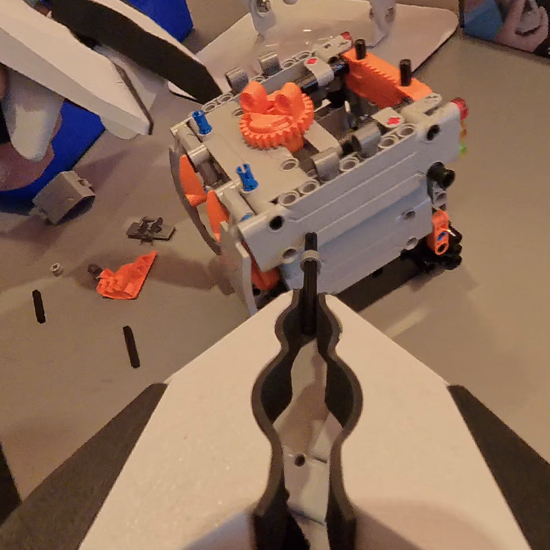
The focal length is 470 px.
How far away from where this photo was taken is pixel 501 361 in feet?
0.65

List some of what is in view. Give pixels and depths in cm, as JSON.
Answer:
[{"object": "thin black axle", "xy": [309, 266], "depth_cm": 15.0}]

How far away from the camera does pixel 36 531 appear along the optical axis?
6.4 cm

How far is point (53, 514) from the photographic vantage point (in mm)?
67

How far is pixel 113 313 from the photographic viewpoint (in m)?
0.30

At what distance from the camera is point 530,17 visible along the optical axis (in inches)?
12.64

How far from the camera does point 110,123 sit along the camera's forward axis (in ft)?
0.93

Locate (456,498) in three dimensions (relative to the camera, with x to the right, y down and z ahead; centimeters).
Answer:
(2.8, 3.5, 6.5)

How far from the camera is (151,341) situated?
0.908 feet

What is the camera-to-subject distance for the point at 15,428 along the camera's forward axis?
26.7cm
